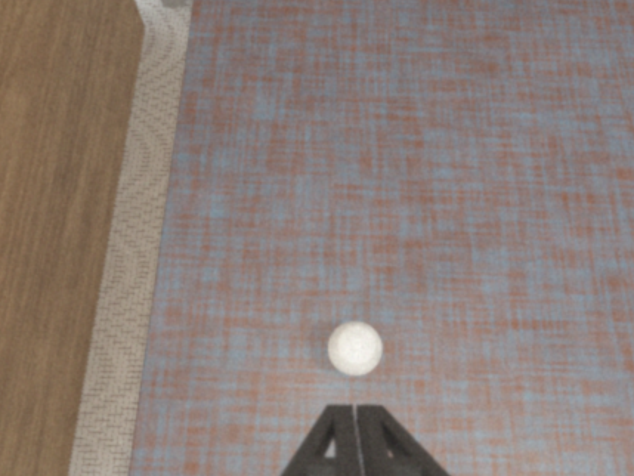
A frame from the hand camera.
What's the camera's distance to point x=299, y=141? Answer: 48.1 cm
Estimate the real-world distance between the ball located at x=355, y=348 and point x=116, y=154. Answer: 107.9 cm
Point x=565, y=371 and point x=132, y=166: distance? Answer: 115.2 cm
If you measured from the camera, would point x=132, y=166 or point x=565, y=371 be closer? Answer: Point x=565, y=371
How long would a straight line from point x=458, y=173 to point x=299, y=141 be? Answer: 14.4 cm
